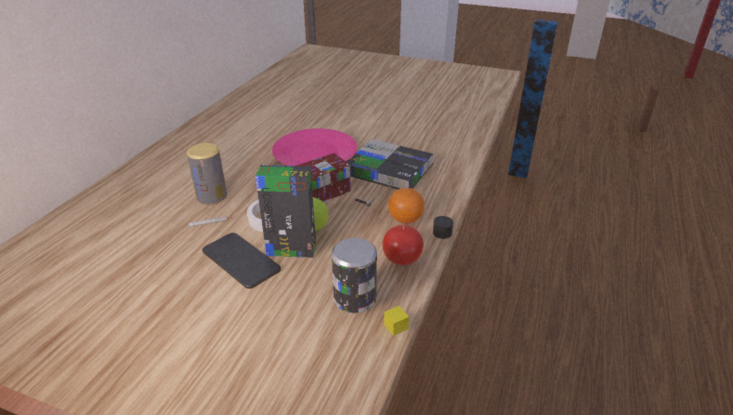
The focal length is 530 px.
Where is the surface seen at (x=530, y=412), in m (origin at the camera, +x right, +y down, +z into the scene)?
(0.456, 0.572, 1.492)

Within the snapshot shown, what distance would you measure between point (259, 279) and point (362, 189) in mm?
361

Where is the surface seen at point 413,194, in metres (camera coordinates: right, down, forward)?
(0.096, -0.027, 1.082)

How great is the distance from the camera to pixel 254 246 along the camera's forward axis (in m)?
1.05

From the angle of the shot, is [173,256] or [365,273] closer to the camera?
[365,273]

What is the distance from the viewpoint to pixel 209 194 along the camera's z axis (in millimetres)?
1150

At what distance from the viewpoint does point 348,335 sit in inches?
34.04

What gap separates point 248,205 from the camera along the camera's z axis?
1170 millimetres

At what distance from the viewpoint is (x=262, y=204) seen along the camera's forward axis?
95.9cm

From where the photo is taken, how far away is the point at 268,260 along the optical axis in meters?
1.01

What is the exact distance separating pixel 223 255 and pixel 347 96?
80.4 centimetres

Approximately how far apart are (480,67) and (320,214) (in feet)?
3.52

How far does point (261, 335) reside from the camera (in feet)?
2.84

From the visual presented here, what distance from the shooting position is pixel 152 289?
3.126 ft

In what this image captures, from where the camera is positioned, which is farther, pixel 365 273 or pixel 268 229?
pixel 268 229

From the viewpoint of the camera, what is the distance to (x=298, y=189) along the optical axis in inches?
36.85

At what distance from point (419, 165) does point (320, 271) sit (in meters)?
0.40

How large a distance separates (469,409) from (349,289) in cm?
82.8

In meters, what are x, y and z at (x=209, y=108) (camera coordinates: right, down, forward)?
(-0.465, -0.293, 1.586)

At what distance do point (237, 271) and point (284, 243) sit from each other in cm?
10.0
